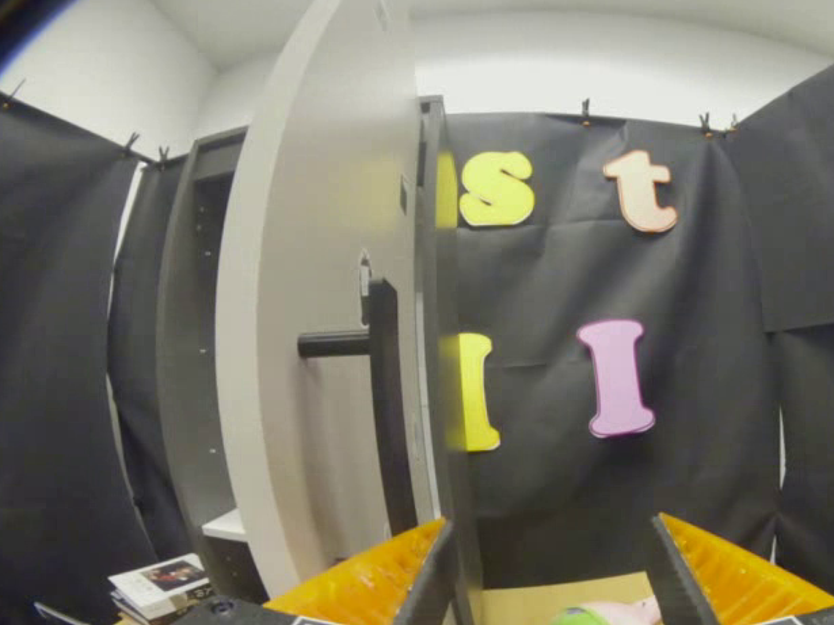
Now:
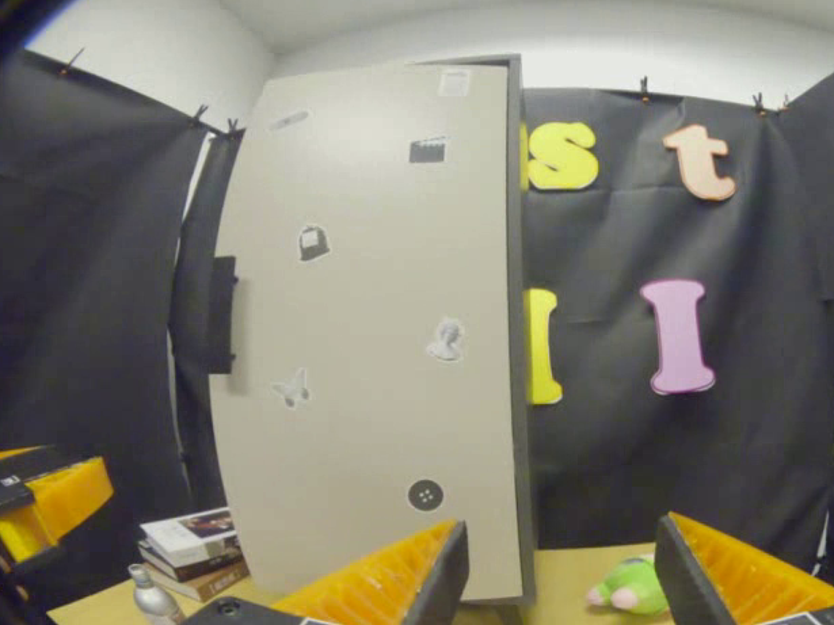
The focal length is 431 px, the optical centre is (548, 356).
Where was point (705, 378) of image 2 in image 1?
[645, 420]
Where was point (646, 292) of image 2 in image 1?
[582, 333]
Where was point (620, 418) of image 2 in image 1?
[559, 461]
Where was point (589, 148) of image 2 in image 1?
[525, 179]
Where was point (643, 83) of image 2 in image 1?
[585, 105]
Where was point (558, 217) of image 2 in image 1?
[491, 255]
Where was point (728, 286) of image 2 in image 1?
[668, 322]
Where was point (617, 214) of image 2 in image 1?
[553, 251]
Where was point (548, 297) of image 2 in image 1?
[482, 341]
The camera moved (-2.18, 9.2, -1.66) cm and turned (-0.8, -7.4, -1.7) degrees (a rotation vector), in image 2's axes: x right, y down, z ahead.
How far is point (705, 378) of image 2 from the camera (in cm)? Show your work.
In image 1: (645, 420)
Lens distortion: too large to triangulate
Estimated depth ≈ 89.0 cm
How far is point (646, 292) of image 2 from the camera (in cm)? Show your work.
In image 1: (582, 333)
Lens distortion: too large to triangulate
Estimated depth ≈ 92.1 cm
